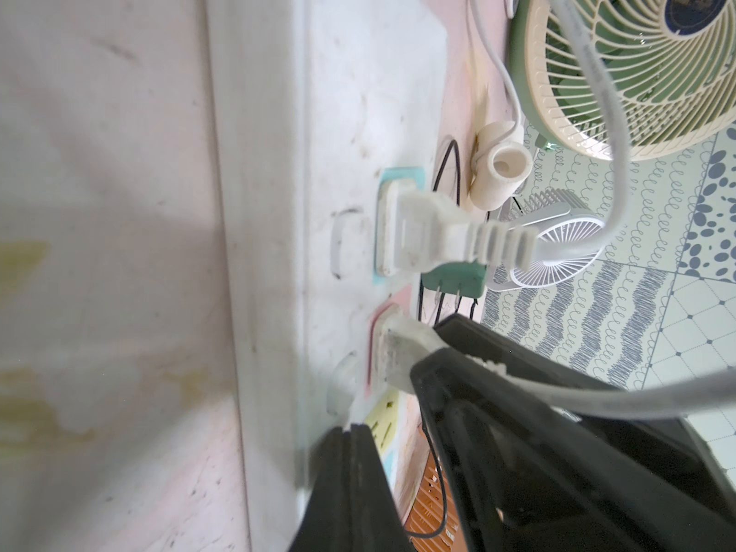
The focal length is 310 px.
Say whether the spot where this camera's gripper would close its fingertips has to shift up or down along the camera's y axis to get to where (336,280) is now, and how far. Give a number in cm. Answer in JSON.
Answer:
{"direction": "up", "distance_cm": 4.8}

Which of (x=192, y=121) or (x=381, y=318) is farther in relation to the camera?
(x=381, y=318)

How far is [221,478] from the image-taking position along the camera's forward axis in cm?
9.4

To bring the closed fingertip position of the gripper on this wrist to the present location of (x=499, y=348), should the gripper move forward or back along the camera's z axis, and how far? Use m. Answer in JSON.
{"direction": "forward", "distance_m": 0.020}

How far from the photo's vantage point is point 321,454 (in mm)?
90

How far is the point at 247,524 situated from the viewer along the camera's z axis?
0.11 m

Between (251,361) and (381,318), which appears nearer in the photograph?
(251,361)

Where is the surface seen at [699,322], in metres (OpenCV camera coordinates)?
(0.513, 0.067, 0.513)

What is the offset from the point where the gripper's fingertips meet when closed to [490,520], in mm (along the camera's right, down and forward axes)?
(46, 28, 12)

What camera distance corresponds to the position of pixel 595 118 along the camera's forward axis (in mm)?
308

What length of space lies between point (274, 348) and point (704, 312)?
2.278 feet

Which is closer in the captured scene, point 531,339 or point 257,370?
point 257,370

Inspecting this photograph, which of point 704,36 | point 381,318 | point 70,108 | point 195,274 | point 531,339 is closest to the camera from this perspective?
point 70,108

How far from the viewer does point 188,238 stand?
0.07 metres

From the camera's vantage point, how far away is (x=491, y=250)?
9.3 centimetres

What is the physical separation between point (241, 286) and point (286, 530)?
0.07 meters

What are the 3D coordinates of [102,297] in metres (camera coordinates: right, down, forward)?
(-0.051, 0.004, 0.056)

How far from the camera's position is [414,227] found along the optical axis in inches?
3.69

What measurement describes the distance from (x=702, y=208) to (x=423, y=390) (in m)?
0.66

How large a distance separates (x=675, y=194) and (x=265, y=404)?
697 millimetres

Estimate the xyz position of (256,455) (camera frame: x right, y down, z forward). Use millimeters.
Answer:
(-34, 51, 93)

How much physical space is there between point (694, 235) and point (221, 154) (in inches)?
27.67

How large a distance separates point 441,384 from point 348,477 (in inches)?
1.54

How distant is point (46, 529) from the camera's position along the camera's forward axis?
0.06 meters

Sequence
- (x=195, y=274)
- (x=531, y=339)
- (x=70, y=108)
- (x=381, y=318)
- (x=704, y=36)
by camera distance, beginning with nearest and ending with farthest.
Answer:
(x=70, y=108) < (x=195, y=274) < (x=381, y=318) < (x=704, y=36) < (x=531, y=339)

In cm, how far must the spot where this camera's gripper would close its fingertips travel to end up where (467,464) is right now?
4.1

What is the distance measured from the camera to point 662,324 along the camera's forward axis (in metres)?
0.53
